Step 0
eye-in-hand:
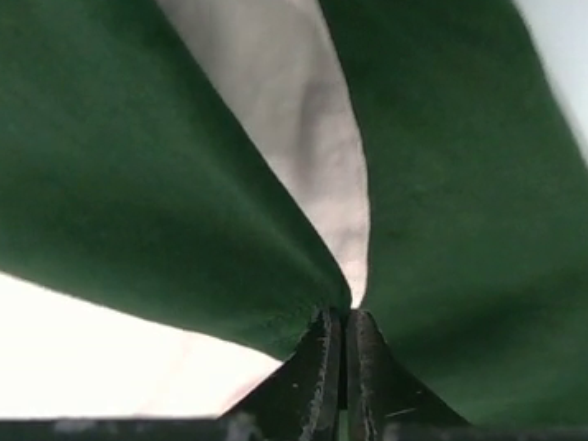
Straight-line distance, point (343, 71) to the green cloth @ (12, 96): 0.125 metres.
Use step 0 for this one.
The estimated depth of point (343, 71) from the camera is 0.201 metres.
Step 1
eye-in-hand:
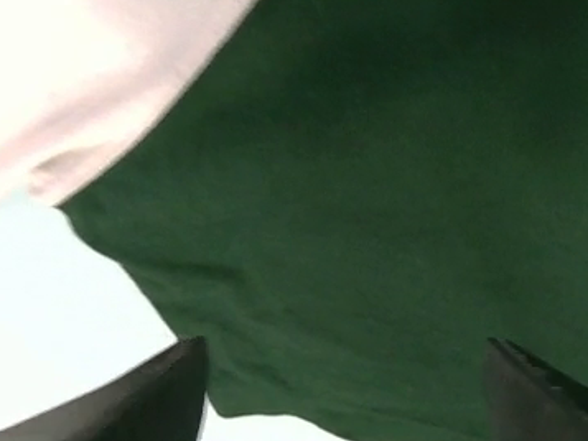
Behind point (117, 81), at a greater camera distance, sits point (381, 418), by 0.078 metres.
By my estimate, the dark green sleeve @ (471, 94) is 0.168 metres from the camera.
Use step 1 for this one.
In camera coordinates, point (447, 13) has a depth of 0.159 metres.
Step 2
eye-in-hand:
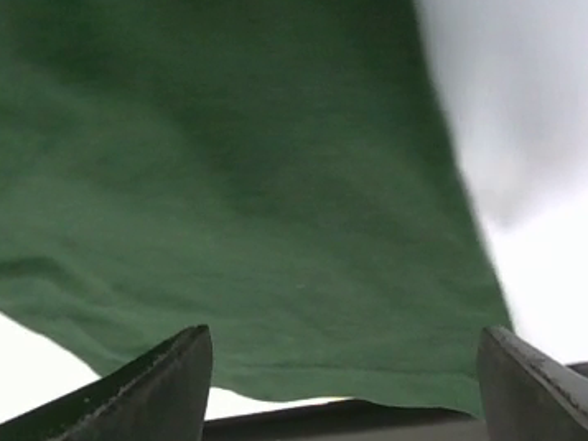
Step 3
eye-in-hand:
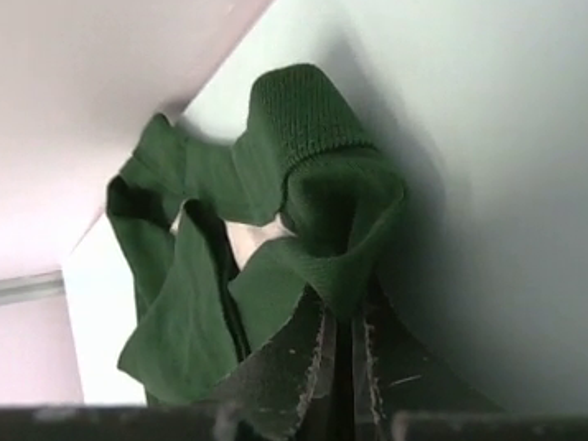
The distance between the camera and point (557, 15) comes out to 0.109 metres.
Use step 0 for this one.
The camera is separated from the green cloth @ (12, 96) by 0.241 metres.
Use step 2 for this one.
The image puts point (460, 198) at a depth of 0.148 metres.
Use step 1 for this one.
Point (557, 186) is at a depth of 0.175 metres.
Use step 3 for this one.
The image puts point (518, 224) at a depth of 0.121 metres.
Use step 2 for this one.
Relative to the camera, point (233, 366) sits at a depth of 0.262 metres.
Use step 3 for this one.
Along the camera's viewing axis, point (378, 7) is 0.153 metres out.
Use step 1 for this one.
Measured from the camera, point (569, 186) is 0.173 metres away.
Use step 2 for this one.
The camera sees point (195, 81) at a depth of 0.139 metres.
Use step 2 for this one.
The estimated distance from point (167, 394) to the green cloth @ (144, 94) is 0.069 metres.
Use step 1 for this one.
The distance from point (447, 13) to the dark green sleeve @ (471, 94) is 0.022 metres.
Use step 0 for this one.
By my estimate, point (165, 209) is 0.257 metres from the camera.
